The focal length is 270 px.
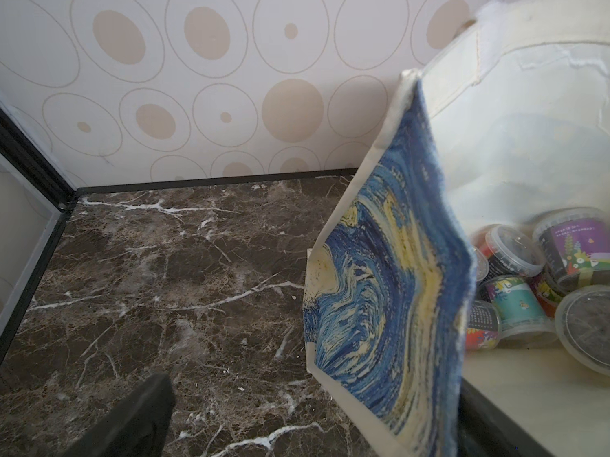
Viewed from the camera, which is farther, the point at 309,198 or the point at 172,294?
the point at 309,198

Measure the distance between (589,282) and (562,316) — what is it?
0.042 metres

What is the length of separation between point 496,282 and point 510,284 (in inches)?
0.60

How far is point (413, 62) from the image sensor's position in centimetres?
42.8

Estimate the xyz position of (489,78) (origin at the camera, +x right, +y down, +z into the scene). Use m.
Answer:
(0.139, -0.105, 0.208)

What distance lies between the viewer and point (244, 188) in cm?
49.4

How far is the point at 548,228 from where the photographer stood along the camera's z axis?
0.322 meters

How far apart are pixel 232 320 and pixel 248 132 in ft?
0.976

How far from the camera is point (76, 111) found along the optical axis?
0.419 meters

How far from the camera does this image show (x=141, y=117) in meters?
0.439

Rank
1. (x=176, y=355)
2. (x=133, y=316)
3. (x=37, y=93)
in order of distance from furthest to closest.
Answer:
1. (x=37, y=93)
2. (x=133, y=316)
3. (x=176, y=355)

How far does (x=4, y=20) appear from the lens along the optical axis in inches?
12.96

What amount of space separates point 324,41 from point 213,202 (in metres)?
0.290

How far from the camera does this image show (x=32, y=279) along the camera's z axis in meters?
0.398

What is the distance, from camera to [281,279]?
1.290ft

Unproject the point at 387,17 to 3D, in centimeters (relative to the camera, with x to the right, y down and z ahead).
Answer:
(11.3, -27.0, 38.0)

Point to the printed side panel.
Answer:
(390,265)
